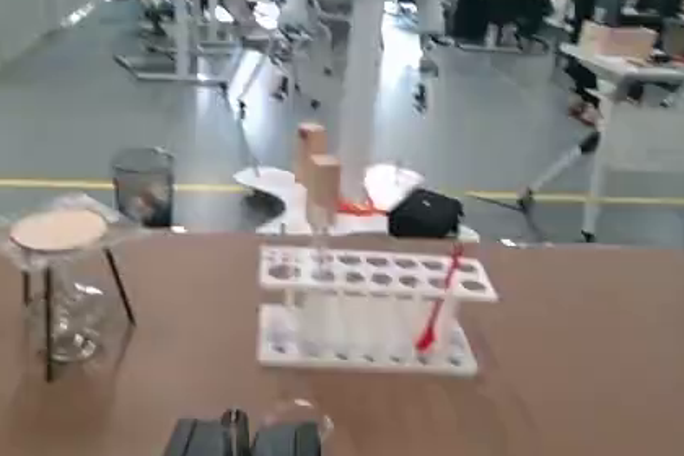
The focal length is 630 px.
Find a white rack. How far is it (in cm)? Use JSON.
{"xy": [352, 313], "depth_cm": 61.4}
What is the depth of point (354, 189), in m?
2.495
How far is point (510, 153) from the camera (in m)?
3.620
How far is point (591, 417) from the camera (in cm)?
58.8
